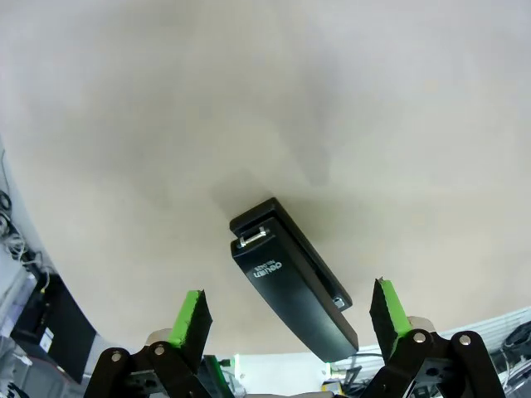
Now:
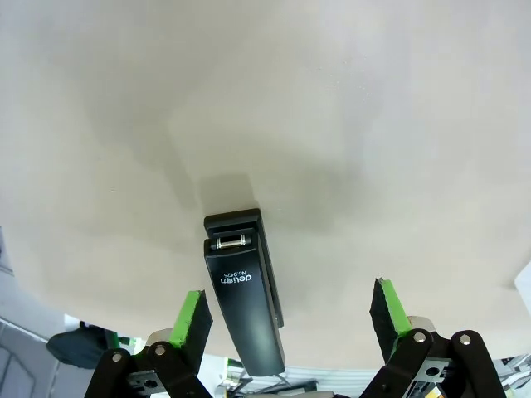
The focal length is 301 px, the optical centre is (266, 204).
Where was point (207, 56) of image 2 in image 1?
[166, 81]
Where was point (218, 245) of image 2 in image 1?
[242, 242]
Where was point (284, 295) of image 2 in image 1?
[341, 274]
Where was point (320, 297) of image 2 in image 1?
[379, 265]
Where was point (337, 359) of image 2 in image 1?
hidden
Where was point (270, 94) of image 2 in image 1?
[234, 89]
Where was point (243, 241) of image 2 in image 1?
[263, 232]
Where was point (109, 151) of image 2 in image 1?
[126, 193]
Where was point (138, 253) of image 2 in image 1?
[188, 274]
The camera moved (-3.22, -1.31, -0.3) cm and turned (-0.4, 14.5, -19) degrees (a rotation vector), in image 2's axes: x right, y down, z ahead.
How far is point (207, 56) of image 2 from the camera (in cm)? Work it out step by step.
Match in image 1: (166, 81)
Lens distortion: too large to triangulate
Estimated depth ≈ 12.4 cm
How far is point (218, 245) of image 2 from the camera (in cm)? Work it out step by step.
Match in image 1: (242, 242)
Lens distortion: small
With the camera's turn undone = (242, 242) rotated by (0.4, -14.5, 19) degrees = (152, 219)
Shift in x = 152 - 218 = -66 px
Pixels from centre = 152 - 266 = -114 px
Depth = (focal length × move right - pixels from centre × move ahead) / shift = (301 × (-3.22) - (-114) × (-0.3)) / (-66) = (-969.22 - 34.2) / (-66) = -1003.42 / (-66) = 15.2 cm
